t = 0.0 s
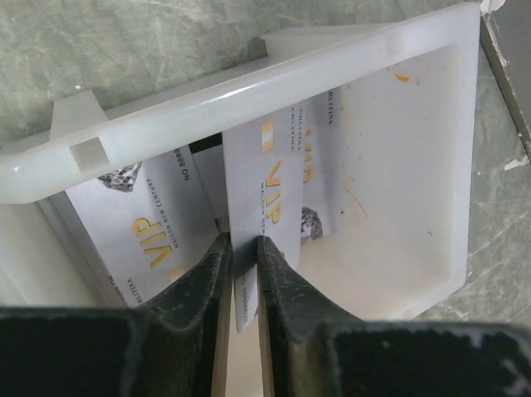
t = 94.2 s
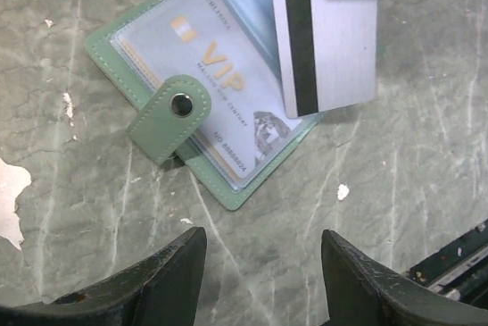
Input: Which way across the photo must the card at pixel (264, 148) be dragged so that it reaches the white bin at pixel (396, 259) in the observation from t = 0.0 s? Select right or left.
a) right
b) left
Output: a
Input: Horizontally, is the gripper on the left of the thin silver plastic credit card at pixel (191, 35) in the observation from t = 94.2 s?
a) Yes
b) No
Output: b
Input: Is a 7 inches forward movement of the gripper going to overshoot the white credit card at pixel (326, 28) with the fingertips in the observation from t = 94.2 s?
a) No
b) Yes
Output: b
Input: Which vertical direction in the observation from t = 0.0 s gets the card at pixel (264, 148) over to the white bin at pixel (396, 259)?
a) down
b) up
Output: a
